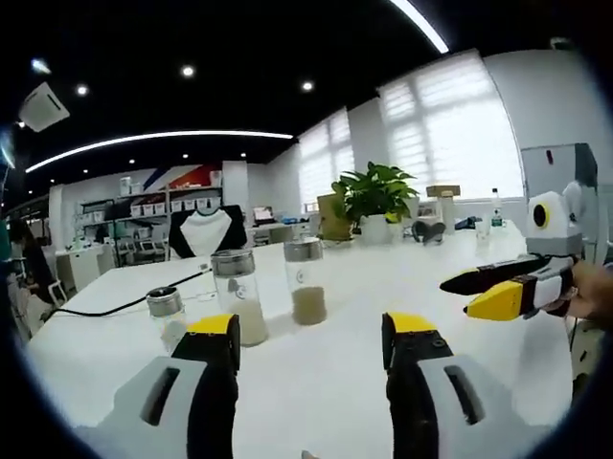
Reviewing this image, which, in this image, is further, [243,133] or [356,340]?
[243,133]

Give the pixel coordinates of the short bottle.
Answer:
(167, 318)

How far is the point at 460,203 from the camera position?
5.729 ft

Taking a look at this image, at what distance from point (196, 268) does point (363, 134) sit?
286.7cm

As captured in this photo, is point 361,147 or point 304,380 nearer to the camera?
point 304,380

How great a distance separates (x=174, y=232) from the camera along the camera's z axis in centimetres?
96.0

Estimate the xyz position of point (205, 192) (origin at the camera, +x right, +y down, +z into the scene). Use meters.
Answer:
(-2.638, -0.855, 4.395)

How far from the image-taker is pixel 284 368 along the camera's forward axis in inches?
6.92

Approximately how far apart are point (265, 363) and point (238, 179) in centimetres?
528.7

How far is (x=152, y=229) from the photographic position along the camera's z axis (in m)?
3.619

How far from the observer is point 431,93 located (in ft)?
5.736

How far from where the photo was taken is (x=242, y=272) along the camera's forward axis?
0.215 m

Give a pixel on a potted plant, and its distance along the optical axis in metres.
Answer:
(372, 196), 0.805 metres

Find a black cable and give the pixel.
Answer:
(104,314)

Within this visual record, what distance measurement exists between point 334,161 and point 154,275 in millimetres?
3287

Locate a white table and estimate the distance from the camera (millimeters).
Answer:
(326, 353), 201 millimeters

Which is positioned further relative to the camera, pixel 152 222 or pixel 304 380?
pixel 152 222

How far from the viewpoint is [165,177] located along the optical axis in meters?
3.992

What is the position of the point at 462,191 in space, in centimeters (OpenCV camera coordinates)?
(163.6, -39.3, 174.6)

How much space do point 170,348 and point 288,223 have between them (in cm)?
317.8

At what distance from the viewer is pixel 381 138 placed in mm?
2513
